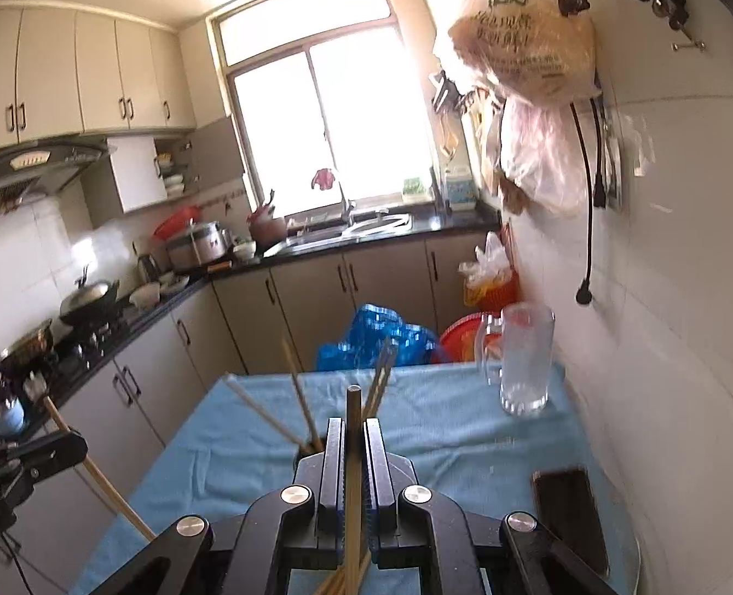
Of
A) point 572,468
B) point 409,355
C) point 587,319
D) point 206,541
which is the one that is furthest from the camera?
point 409,355

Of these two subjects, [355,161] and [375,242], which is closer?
[375,242]

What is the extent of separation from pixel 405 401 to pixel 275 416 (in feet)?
0.774

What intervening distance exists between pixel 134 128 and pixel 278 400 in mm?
1667

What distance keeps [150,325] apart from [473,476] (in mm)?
1316

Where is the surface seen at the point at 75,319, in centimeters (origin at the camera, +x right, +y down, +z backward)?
(-122.2, 4.5, -102.4)

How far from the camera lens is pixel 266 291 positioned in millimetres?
1625

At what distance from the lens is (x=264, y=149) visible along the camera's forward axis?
198.1cm

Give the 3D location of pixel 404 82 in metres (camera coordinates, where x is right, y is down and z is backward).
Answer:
(0.240, -1.301, -1.711)

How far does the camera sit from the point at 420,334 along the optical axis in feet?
2.843

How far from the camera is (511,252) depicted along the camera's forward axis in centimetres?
121.2

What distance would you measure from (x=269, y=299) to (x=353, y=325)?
71.7 centimetres

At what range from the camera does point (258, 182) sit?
2.057m

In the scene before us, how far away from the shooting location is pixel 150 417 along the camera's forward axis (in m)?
1.079

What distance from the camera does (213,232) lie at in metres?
1.655

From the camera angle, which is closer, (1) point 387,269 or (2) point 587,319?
(2) point 587,319

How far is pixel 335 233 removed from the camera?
5.732 feet

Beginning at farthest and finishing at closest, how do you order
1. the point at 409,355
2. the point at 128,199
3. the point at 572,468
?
1. the point at 128,199
2. the point at 409,355
3. the point at 572,468

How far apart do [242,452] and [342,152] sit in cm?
184.7

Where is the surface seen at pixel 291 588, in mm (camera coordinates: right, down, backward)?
(-79, 317, -259)

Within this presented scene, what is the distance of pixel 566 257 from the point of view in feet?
2.279

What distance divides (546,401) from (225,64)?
249.3cm

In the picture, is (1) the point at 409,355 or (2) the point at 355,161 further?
(2) the point at 355,161
